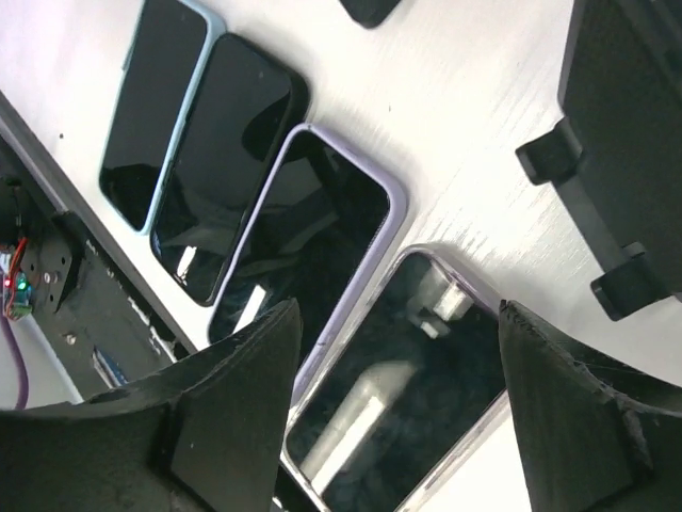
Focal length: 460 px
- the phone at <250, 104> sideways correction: 8 cm to the left
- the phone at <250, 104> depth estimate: 25 cm
